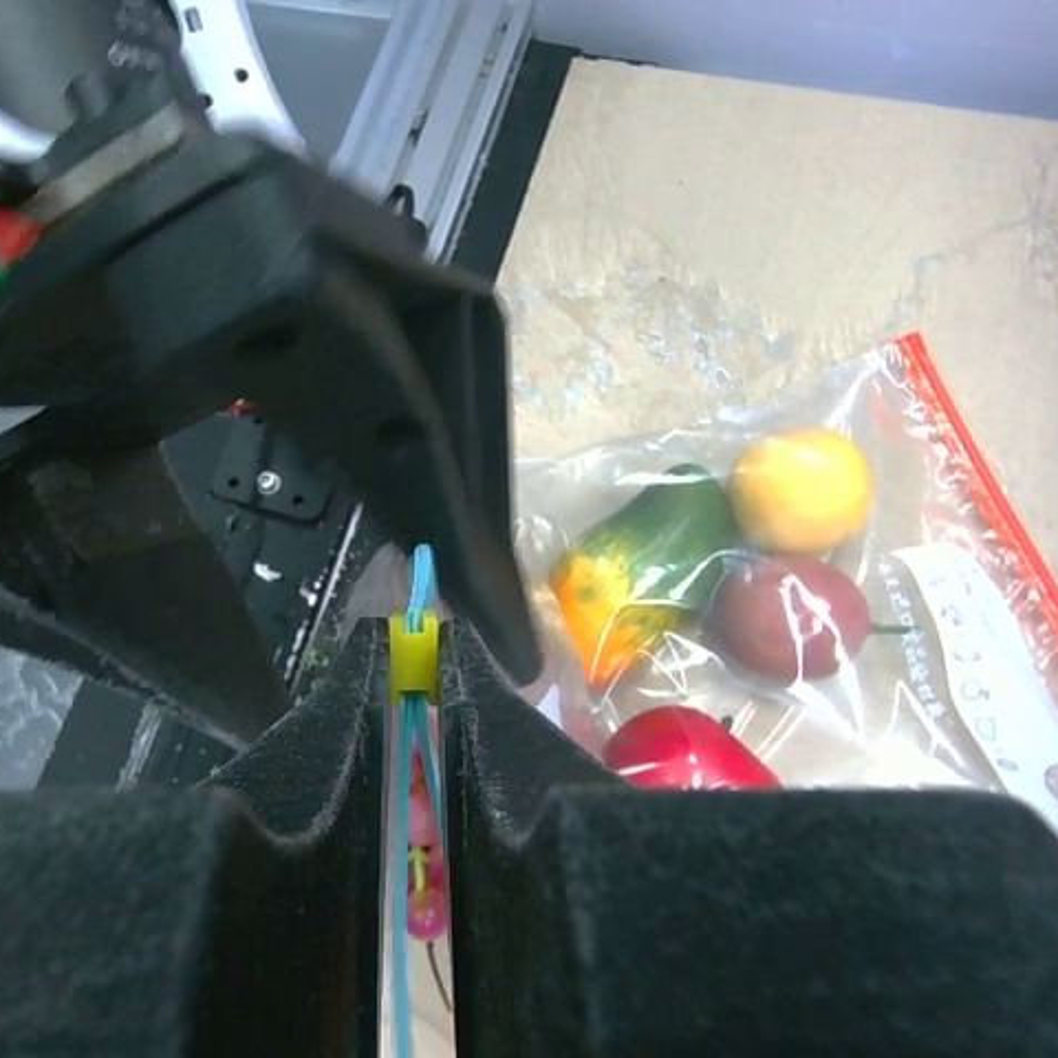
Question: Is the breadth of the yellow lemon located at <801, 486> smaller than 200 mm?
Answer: Yes

